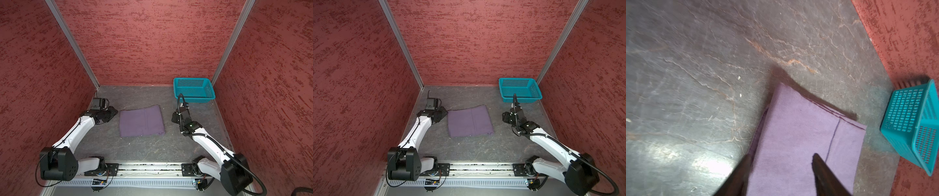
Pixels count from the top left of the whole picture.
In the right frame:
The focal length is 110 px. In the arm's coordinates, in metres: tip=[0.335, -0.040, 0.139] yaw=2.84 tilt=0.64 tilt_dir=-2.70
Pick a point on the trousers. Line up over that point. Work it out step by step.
Trousers: pixel (795, 135)
Spot straight below the gripper: (749, 122)
Error right in the image ≈ 0.084 m
Error up in the image ≈ -0.029 m
Image right, in the arm's axes = (cos(yaw), sin(yaw)) = (cos(2.84), sin(2.84)) = (-0.955, 0.297)
Image up, in the arm's axes = (-sin(yaw), cos(yaw)) = (-0.297, -0.955)
Move = error right × image right + error up × image up = 0.084 × (-0.955, 0.297) + (-0.029) × (-0.297, -0.955) = (-0.072, 0.053) m
Target = tip + move = (0.335, -0.040) + (-0.072, 0.053) = (0.263, 0.013) m
Distance to move = √((-0.072)² + 0.053²) = 0.089 m
Lined up before the move (within 0.02 m)? 0.089 ≥ 0.02, so no
